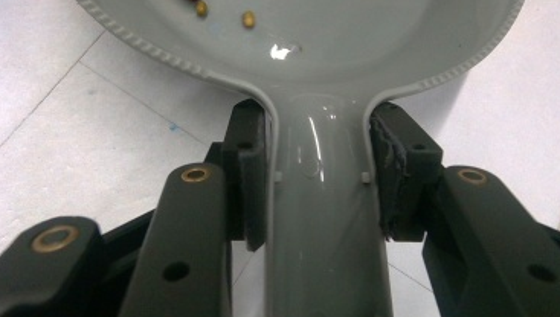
> Need the farther of the surface at (499, 137) and the surface at (380, 252) from the camera. Use a full sentence.
Ranking the surface at (499, 137) and the surface at (380, 252) by depth, the farther comes out as the surface at (499, 137).
> How much is the distance from the surface at (197, 121) to the surface at (46, 259)? Use a full sentence.
A straight line from the surface at (197, 121) to the surface at (46, 259) would be 7.7 cm long.
> What is the distance between the camera and the surface at (156, 115)? Use a full sentence.
Along the camera's viewing axis, the surface at (156, 115) is 12.4 cm out.
> Is the camera closer to the surface at (20, 200) than to the surface at (46, 259)?
No.
> need distance the surface at (443, 308) to the surface at (499, 137)
Use a full sentence.
The actual distance between the surface at (443, 308) and the surface at (499, 137) is close to 10.0 cm.
> Where along the depth axis is the surface at (197, 121), counting from the camera? Tell me briefly.
The surface at (197, 121) sits 12.6 cm from the camera.
